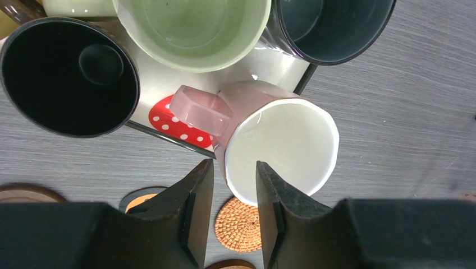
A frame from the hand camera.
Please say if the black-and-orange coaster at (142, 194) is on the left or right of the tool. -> left
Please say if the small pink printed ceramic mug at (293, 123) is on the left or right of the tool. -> right
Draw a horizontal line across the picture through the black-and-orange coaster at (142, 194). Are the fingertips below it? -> no
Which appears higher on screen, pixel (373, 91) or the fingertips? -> pixel (373, 91)
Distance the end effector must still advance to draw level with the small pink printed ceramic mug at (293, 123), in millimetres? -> 37 mm
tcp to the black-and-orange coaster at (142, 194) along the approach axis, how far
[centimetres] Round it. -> 4 cm
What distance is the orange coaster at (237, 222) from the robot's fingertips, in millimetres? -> 198 mm
